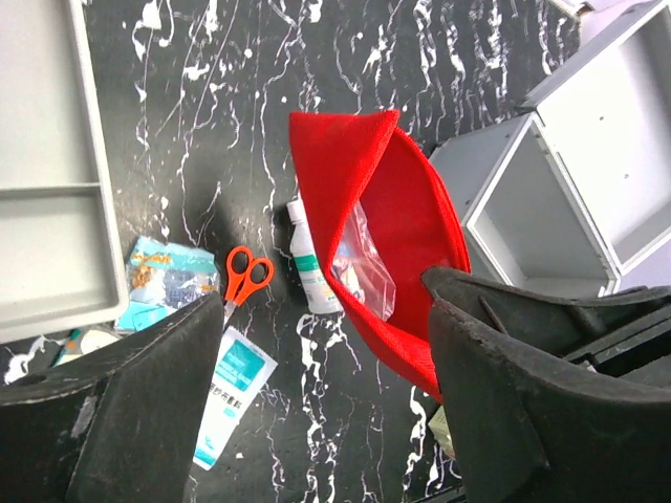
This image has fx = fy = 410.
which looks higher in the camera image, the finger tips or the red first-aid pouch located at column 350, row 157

the red first-aid pouch located at column 350, row 157

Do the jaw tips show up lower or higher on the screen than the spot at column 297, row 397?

higher

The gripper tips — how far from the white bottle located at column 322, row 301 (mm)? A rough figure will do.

204

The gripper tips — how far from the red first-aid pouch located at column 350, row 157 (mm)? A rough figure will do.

71

